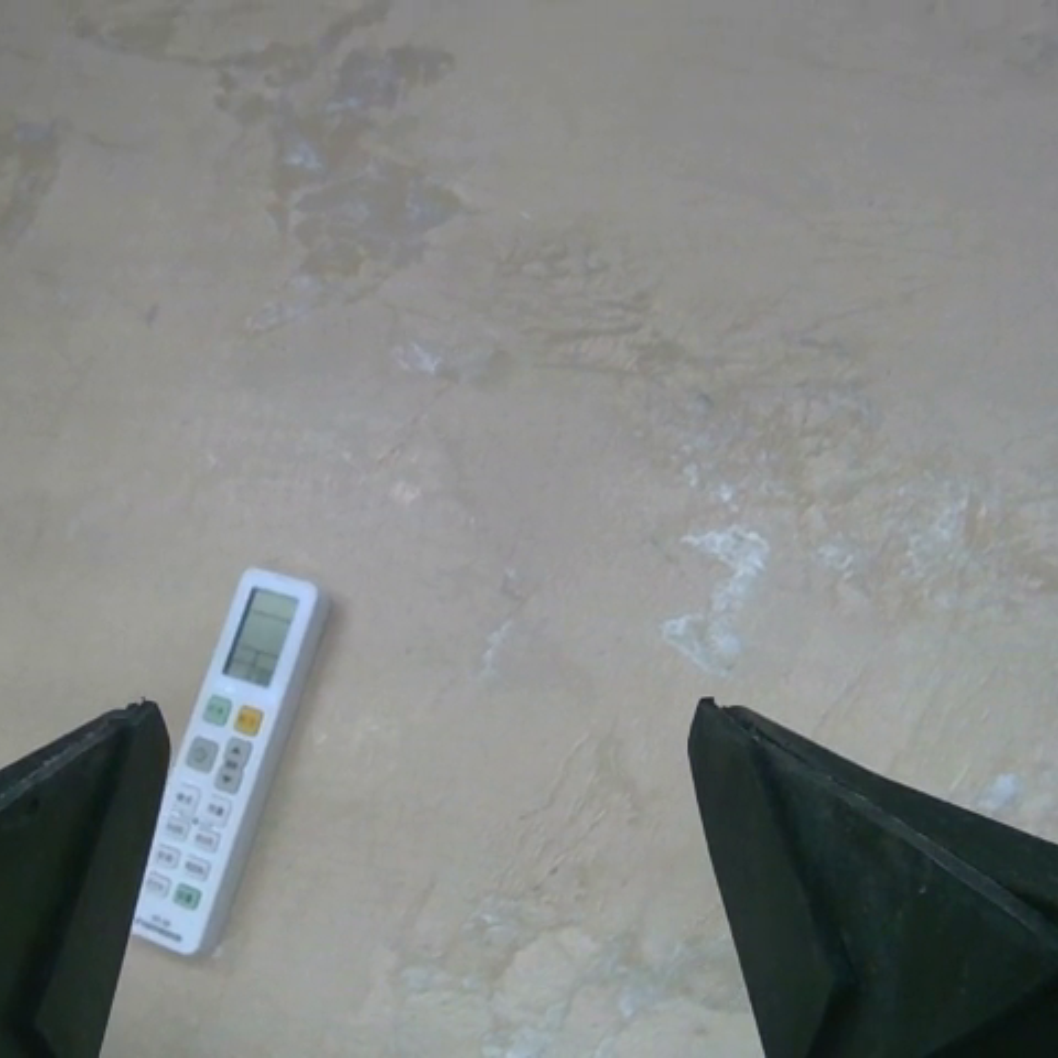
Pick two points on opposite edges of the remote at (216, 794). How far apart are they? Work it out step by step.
Real span ~ 14.9 cm
Opposite edges: (163, 946), (292, 577)
Apparent span = sqrt((292 - 163)**2 + (946 - 577)**2) = 391 px
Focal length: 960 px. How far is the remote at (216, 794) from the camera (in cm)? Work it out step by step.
Depth = focal length * real span / apparent span = 960 * 14.9 / 391 = 36.6 cm
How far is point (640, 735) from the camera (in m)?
0.366
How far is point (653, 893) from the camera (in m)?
0.349
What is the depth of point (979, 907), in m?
0.071
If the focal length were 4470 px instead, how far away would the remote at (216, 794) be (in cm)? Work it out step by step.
Depth = focal length * real span / apparent span = 4470 * 14.9 / 391 = 170.3 cm
